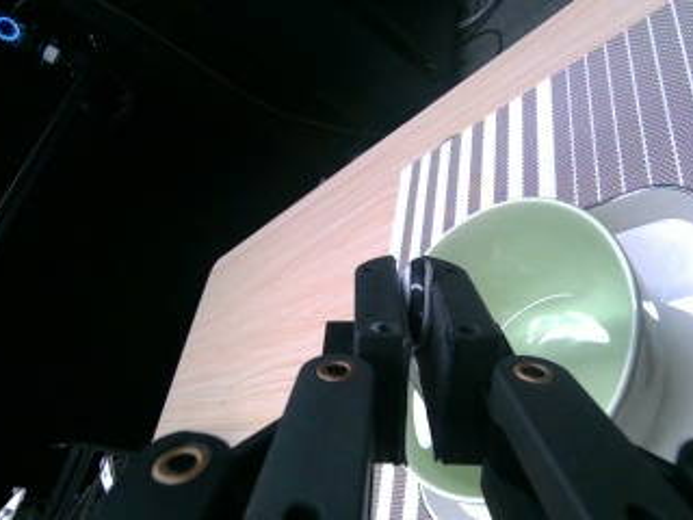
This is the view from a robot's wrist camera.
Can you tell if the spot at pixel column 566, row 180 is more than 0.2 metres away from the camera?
yes
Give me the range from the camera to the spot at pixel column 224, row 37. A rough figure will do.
1.4 metres
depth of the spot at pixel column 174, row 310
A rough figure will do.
1.4 metres
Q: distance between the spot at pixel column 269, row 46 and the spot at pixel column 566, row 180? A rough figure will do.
1.4 metres
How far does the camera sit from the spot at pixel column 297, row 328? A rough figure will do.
0.5 metres
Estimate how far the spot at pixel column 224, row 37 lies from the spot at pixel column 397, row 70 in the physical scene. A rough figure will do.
0.6 metres
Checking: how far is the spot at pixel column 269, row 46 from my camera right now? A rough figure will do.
1.5 metres
